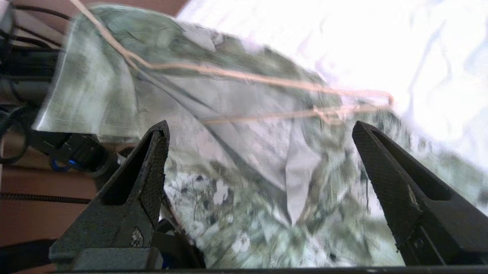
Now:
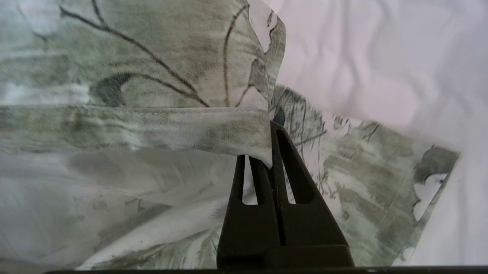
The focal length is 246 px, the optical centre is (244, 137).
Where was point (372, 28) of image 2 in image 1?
[433, 85]
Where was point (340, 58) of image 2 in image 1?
[403, 95]
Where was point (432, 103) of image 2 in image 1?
[450, 143]
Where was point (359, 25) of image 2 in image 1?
[425, 80]
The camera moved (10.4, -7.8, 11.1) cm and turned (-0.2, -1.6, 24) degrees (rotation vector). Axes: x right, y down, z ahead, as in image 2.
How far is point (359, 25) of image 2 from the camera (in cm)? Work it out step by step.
In image 1: (425, 80)
Lens distortion: small
Corrected for the turn = (425, 80) rotated by (0.2, 1.6, -24) degrees = (396, 6)
Parallax in x = 396 - 359 = 37 px
Pixels from centre = 396 - 244 = 152 px
Depth = (focal length * move right - pixels from centre * move ahead) / parallax = (246 * 10.4 - 152 * 11.1) / 37 = (2558.4 - 1687.2) / 37 = 871.2 / 37 = 23.5 cm
